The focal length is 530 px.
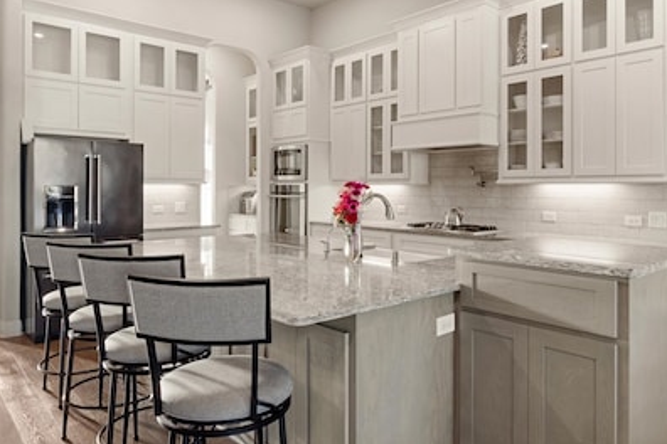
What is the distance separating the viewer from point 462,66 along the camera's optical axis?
442 centimetres

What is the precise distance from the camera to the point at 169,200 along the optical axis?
6.06m

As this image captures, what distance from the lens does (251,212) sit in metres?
7.16

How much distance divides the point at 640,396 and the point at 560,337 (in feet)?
1.03

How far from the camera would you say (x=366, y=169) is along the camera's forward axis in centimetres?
566

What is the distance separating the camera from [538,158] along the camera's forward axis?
4115 mm

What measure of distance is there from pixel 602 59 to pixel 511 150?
981 mm

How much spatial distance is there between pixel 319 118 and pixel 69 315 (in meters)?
3.88

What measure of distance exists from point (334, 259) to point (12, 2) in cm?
385

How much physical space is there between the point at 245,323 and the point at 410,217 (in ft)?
13.6

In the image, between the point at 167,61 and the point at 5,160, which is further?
the point at 167,61

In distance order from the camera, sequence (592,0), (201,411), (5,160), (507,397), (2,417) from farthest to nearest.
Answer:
(5,160) → (592,0) → (2,417) → (507,397) → (201,411)

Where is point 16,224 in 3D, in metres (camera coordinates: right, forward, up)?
(-2.72, 4.68, -0.01)

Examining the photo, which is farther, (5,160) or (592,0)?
(5,160)

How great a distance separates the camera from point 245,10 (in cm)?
620

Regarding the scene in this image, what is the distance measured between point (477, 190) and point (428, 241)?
0.75 meters

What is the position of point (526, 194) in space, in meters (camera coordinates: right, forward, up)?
(1.66, 4.54, 0.24)

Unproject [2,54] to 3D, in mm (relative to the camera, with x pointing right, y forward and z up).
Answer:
(-2800, 4540, 1428)

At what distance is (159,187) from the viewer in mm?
5987

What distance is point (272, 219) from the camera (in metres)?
6.56

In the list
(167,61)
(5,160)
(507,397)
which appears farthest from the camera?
(167,61)

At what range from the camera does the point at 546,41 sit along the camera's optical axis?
4031mm

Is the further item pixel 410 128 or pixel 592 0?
pixel 410 128
